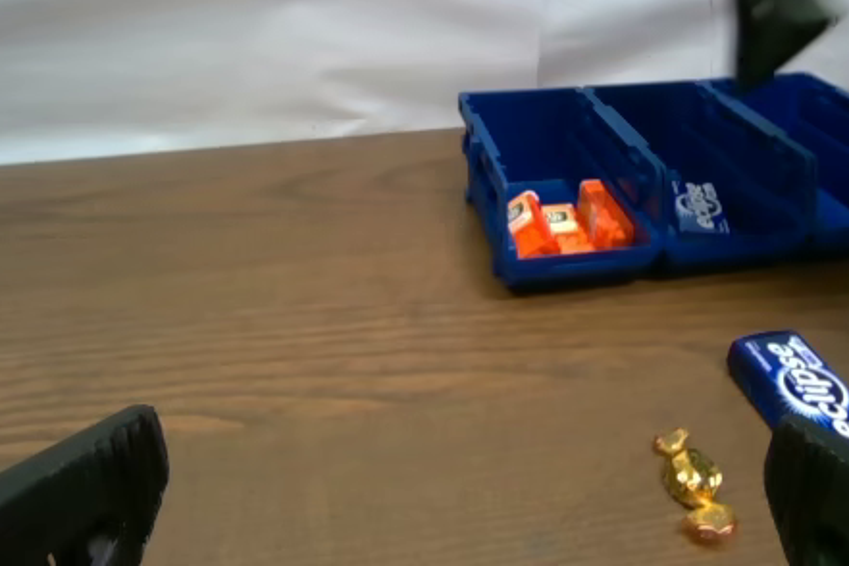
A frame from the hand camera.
How much space is there between your fingertips and the blue candy bar @ (813, 395) (cm)? A rough figure will do. Reply in plain English. 26 cm away.
Which direction, left or right, aligns the end effector with the blue-wrapped candy @ (699, 206)? Reply in plain English. right
Let me know the depth of the blue-wrapped candy @ (699, 206). Report lengths in cm. A rough figure will do. Reply in plain English. The blue-wrapped candy @ (699, 206) sits about 45 cm away.
